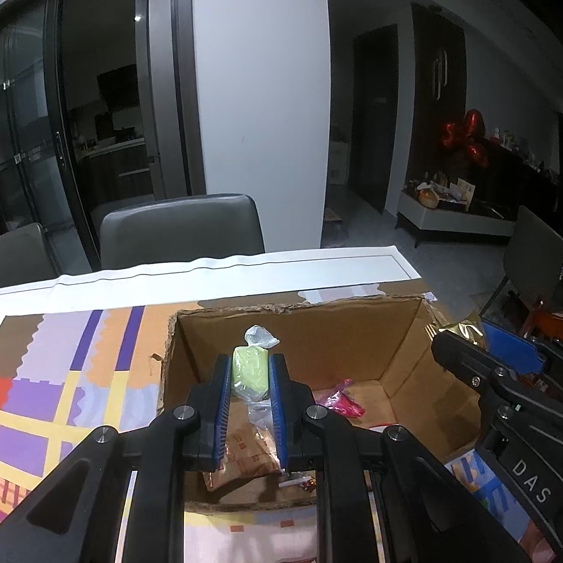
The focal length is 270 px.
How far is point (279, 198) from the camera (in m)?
1.247
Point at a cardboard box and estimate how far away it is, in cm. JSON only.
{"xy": [373, 341], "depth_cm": 24.6}
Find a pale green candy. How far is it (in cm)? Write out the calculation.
Pixel: (251, 368)
Edges: (250, 345), (250, 401)
Size in pixels = 401 − 345 = 56 px
True size ≈ 2.6 cm
Depth = focal length × true size ÷ size in pixels = 270 × 2.6 ÷ 56 = 12.5 cm
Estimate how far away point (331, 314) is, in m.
0.217
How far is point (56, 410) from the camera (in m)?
0.278
